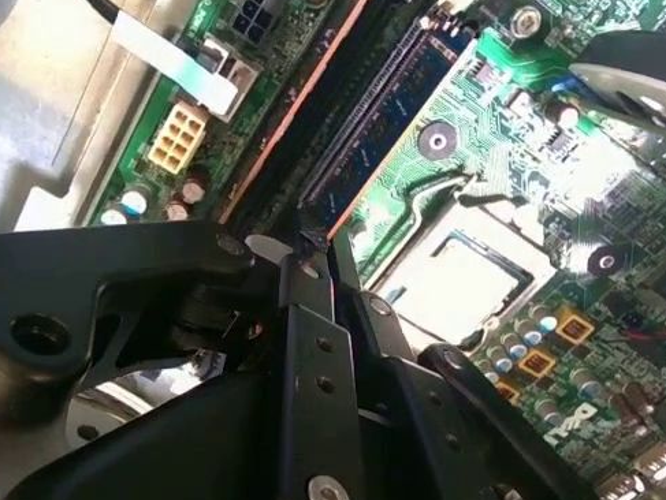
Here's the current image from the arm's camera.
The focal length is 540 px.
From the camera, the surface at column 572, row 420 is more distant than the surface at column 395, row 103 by 0.071 metres.
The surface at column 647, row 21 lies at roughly 0.158 metres from the camera.
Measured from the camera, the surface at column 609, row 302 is 0.200 metres away.
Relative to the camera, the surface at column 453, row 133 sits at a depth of 0.169 metres.
